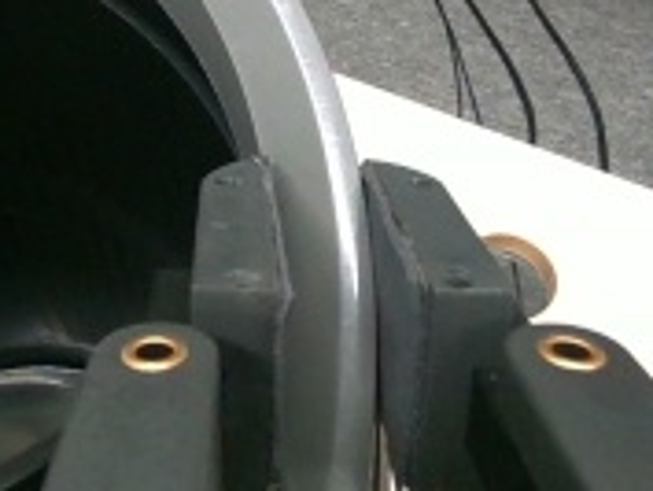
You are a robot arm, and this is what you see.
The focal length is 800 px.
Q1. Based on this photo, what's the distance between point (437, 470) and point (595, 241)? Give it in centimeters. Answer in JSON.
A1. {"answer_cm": 38}

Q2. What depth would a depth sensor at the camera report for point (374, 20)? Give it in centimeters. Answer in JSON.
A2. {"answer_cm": 136}

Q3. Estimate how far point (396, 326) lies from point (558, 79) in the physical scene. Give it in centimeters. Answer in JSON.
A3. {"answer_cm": 131}

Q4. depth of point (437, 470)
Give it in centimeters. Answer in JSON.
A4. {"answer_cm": 8}

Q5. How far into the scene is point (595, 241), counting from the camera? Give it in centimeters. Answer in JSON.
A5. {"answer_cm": 44}

